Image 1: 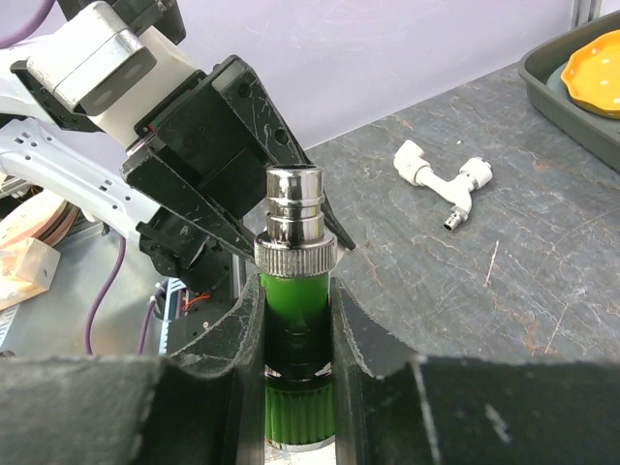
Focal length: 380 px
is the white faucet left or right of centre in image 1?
right

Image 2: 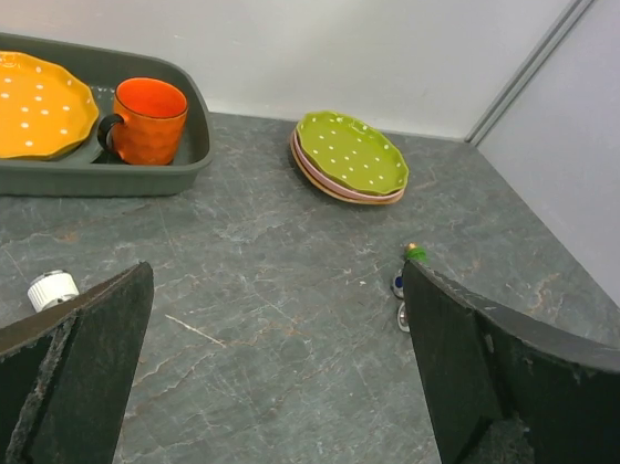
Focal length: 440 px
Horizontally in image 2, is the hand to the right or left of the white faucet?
right

